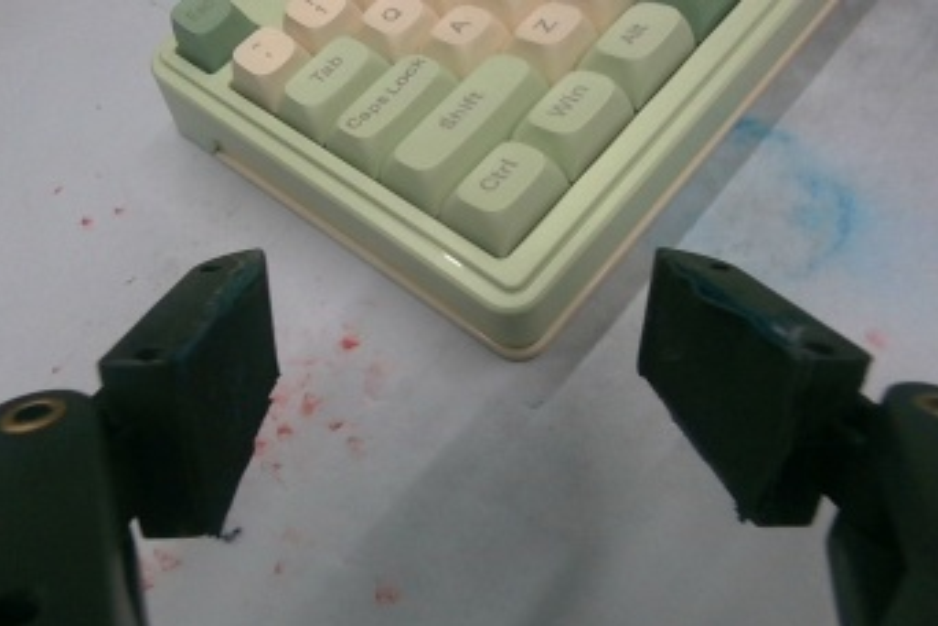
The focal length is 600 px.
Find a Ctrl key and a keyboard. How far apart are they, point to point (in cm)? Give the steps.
Ctrl key: at (514, 185), depth ≈ 11.9 cm
Keyboard: at (481, 133), depth ≈ 12.8 cm
Gap across the image ≈ 1.5 cm
Depth gap = 12.8 − 11.9 = 0.9 cm
Distance = √(gap across the image² + depth gap²) = √(1.5² + 0.9²) = 1.7 cm
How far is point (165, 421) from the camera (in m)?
0.074
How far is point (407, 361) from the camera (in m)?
0.141
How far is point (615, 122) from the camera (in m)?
0.127
